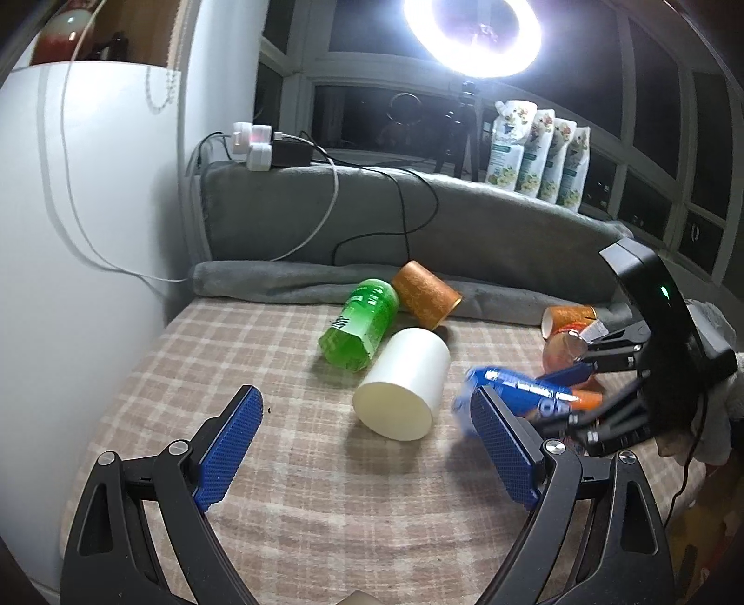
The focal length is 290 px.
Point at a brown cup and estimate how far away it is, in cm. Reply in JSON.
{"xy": [427, 297], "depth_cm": 35.9}
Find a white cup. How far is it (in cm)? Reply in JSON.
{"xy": [399, 398], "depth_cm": 22.2}
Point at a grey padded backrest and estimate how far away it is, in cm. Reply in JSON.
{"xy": [487, 234], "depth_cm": 42.0}
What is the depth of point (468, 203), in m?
0.40
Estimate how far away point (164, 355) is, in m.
0.30
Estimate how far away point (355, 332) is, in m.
0.30
